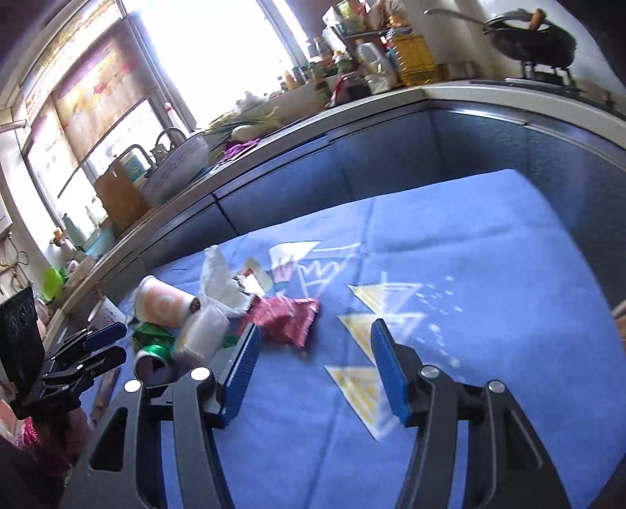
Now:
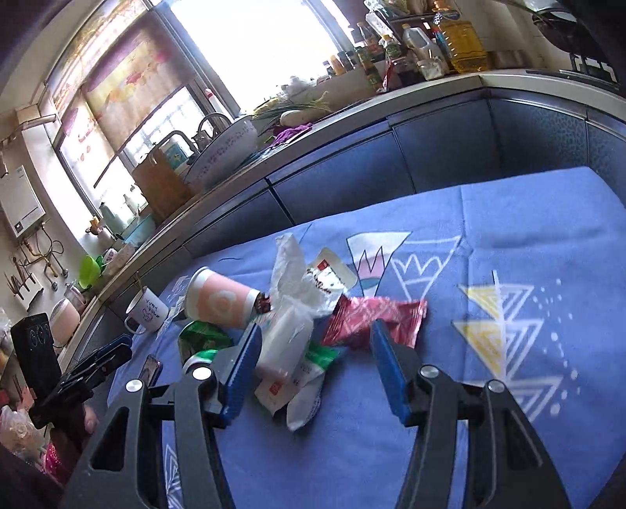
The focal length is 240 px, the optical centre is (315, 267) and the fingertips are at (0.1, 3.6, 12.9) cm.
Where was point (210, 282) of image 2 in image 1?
[154, 289]
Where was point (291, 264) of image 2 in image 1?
[216, 271]
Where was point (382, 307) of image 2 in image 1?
[281, 305]
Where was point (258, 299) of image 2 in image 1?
[193, 302]
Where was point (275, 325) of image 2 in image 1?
[197, 321]
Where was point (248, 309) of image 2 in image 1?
[184, 310]
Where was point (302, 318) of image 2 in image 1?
[219, 316]
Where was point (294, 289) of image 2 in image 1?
[218, 293]
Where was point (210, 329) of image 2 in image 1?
[156, 330]
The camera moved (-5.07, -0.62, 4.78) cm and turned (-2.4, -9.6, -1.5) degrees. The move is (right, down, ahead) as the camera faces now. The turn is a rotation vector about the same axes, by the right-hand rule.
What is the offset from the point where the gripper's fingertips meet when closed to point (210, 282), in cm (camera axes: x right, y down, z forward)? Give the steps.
Match in image 1: (154, 289)
Lens distortion: too large to triangulate
Estimated depth ~ 26.8 cm
Right of the camera ~ -12.5 cm
Down from the camera ~ 1.9 cm
From the fingertips = (right, down, depth) - fingertips = (-12.5, 1.9, 26.8) - (0.1, 3.6, 12.9) = (-12.6, -1.7, 13.9) cm
If I closed now, would that point be between the fingertips? no
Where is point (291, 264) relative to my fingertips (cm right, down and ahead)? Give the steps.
Match in image 1: (216, 271)
Lens distortion: too large to triangulate
Estimated depth ~ 26.0 cm
Right of the camera = (x - centre x) * depth / focal length = (291 - 315) * 26.0 / 240 = -2.6 cm
Down from the camera = (y - centre y) * depth / focal length = (264 - 267) * 26.0 / 240 = -0.3 cm
From the fingertips = (right, down, depth) - fingertips = (-2.6, -0.3, 26.0) - (0.1, 3.6, 12.9) = (-2.7, -3.9, 13.1) cm
If I closed now, would that point be between the fingertips? no
